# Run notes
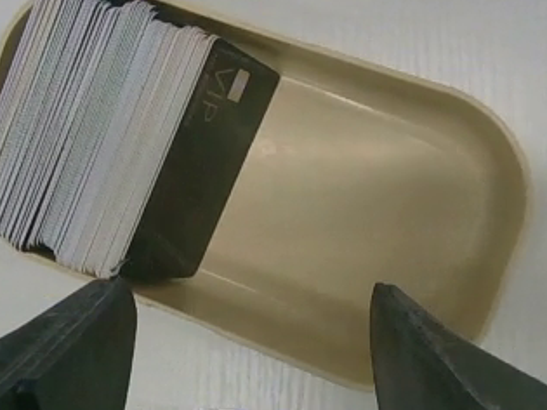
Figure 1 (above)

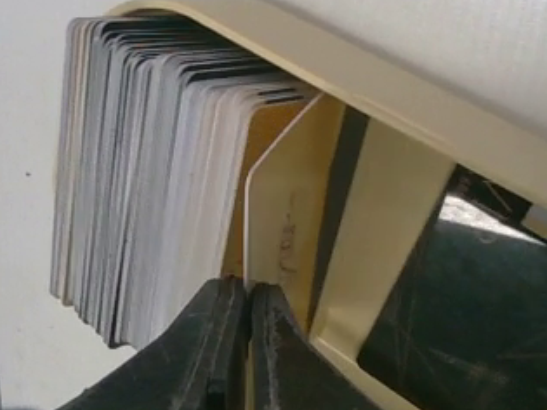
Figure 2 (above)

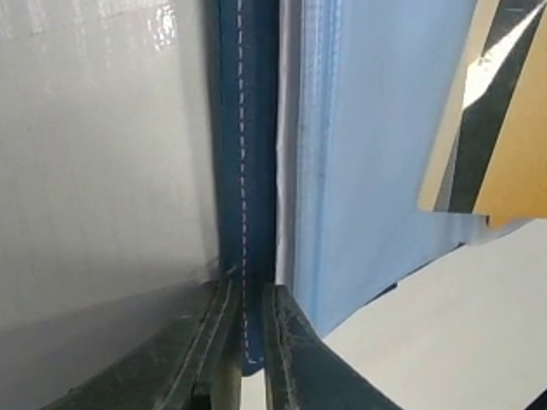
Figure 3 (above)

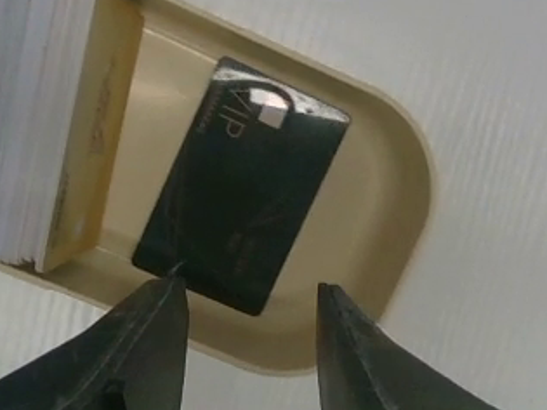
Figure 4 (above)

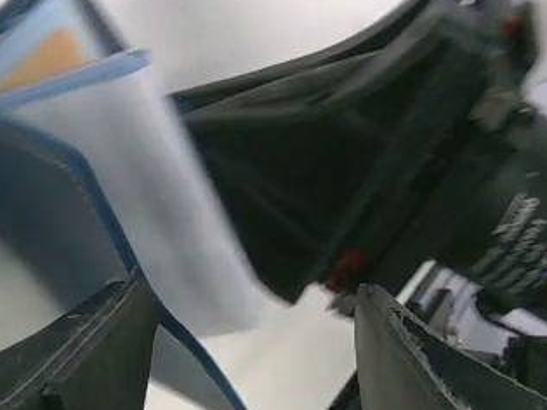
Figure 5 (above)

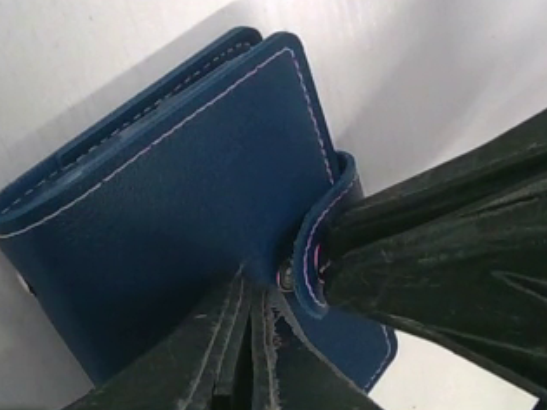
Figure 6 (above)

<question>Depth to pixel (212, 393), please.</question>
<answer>8.9 centimeters</answer>
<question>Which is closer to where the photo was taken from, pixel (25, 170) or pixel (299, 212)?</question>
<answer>pixel (25, 170)</answer>
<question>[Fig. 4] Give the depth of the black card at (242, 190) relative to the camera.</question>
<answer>25.8 centimeters</answer>
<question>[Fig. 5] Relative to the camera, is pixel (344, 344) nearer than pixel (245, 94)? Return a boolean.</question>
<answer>false</answer>
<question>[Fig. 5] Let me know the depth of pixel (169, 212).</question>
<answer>15.8 centimeters</answer>
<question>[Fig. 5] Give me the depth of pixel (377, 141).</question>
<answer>18.3 centimeters</answer>
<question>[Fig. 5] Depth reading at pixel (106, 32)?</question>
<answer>23.6 centimeters</answer>
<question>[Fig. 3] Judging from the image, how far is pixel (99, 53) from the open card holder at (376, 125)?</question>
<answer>6.5 centimeters</answer>
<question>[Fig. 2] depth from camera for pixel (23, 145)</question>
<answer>28.8 centimeters</answer>
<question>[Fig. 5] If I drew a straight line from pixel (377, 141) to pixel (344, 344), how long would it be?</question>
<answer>25.2 centimeters</answer>
